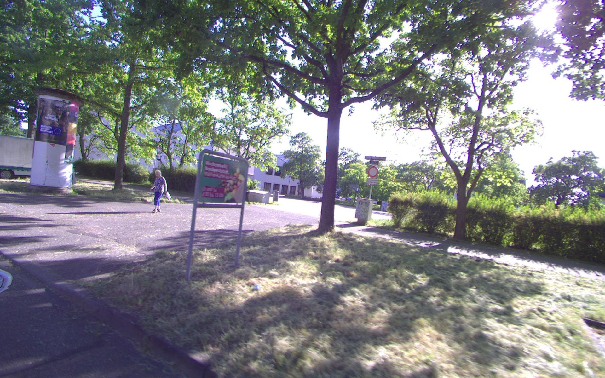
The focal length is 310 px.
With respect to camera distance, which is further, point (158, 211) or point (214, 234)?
point (158, 211)

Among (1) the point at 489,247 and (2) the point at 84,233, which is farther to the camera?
(1) the point at 489,247

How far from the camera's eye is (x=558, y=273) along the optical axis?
8.21 m

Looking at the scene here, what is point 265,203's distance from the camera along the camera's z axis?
2166 centimetres

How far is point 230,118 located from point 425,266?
2041cm

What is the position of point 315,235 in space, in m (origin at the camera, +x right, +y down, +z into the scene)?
(0.32, 1.05, 8.87)

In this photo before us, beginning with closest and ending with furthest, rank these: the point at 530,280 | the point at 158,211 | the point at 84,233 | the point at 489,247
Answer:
the point at 530,280
the point at 84,233
the point at 158,211
the point at 489,247

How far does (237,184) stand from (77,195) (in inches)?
509

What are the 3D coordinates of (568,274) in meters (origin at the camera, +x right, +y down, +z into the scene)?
(7.03, 1.97, 8.27)

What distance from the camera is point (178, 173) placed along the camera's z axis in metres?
24.5

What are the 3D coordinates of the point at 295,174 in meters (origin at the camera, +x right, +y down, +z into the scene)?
(-1.60, -4.13, 59.19)

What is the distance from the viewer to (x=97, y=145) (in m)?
35.4

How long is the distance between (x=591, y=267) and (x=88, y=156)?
138ft

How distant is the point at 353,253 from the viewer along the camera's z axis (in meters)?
7.26

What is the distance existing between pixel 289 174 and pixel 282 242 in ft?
173

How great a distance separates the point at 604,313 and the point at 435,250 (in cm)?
499

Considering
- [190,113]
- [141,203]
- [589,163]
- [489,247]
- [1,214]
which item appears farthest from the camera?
[589,163]

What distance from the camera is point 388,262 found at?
669 centimetres

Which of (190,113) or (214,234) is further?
(190,113)

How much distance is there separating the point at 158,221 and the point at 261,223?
3866 millimetres

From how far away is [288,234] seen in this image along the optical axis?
8.72 metres

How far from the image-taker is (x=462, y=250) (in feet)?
36.7

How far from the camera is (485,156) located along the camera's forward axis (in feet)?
47.5
